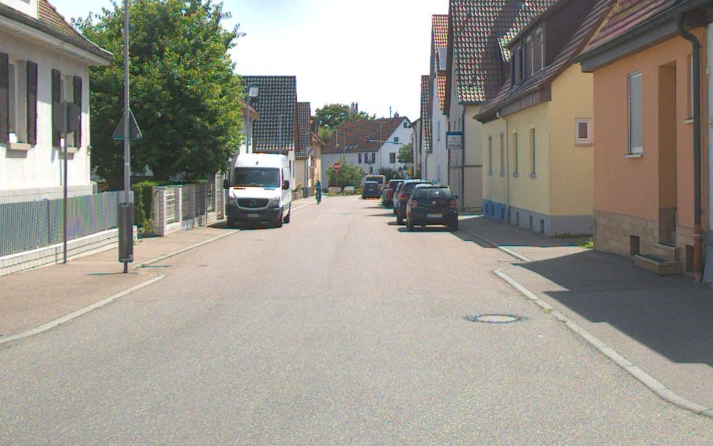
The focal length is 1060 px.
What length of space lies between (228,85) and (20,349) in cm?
3051

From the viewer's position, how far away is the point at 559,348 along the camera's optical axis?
965 cm

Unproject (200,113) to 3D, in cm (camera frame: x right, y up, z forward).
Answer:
(-560, 378, 3903)

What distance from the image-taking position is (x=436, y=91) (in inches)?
2804

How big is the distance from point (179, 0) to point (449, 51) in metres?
20.7

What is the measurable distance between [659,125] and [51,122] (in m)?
14.1

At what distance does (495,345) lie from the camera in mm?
9986

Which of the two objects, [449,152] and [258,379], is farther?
[449,152]

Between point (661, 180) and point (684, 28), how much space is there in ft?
9.97

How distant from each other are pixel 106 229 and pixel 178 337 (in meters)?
15.4

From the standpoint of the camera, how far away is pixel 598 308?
40.8 feet

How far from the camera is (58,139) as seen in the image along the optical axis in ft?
82.3

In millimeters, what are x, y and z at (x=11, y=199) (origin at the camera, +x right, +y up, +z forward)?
(-6752, 462, 21707)

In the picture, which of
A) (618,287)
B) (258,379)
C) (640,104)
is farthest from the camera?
(640,104)

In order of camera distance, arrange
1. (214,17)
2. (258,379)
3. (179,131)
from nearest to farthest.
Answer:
(258,379) → (179,131) → (214,17)

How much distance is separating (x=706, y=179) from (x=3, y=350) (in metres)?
9.44

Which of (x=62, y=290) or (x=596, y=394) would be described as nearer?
(x=596, y=394)

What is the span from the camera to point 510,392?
306 inches

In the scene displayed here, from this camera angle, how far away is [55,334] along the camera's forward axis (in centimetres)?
1141

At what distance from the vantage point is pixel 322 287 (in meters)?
15.6

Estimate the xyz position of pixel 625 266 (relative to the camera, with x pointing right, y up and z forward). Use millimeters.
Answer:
(4516, -698, 17548)

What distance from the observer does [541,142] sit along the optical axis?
29.0 meters

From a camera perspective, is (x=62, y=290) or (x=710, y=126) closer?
(x=710, y=126)
